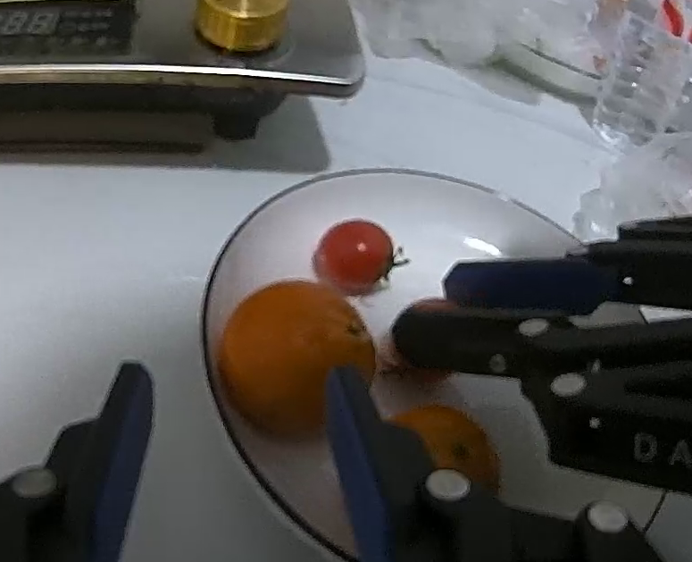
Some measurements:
Seen from the camera, which is farther off, the surface at column 78, row 507 or the surface at column 537, row 30?
(A) the surface at column 537, row 30 (B) the surface at column 78, row 507
Answer: A
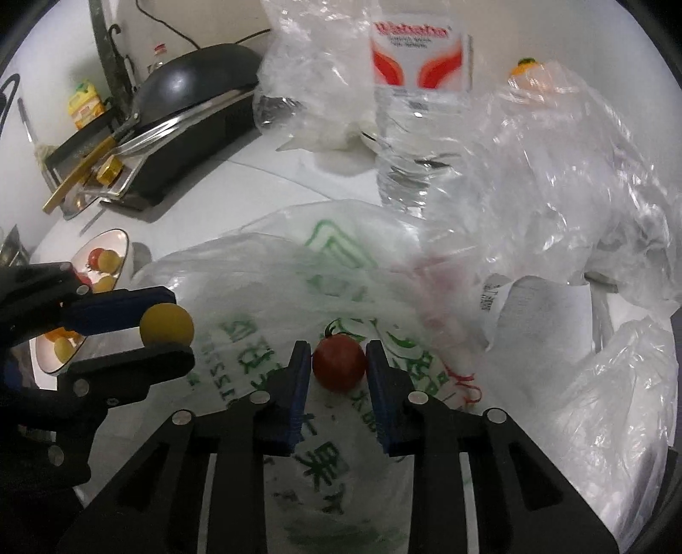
Seen from the camera, which is farther off, the surface at column 274, row 351 or the surface at column 201, row 119?
(A) the surface at column 274, row 351 (B) the surface at column 201, row 119
Answer: B
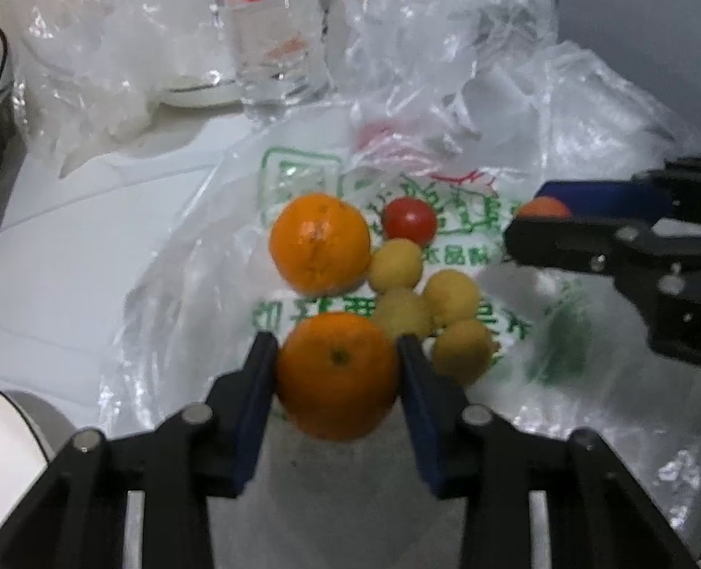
Seen from the camera, which is farther off, the surface at column 510, row 105 or the surface at column 469, row 422?
(A) the surface at column 510, row 105 (B) the surface at column 469, row 422
Answer: A
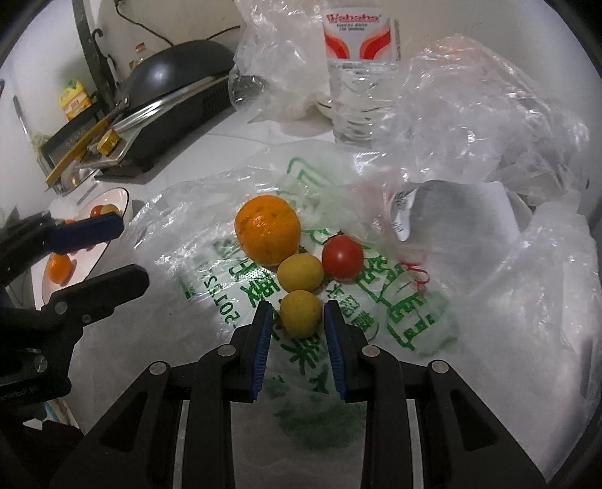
Seen from the camera, which is farther off, the surface at column 461, row 168 or the surface at column 340, row 185?
(A) the surface at column 461, row 168 (B) the surface at column 340, row 185
Answer: B
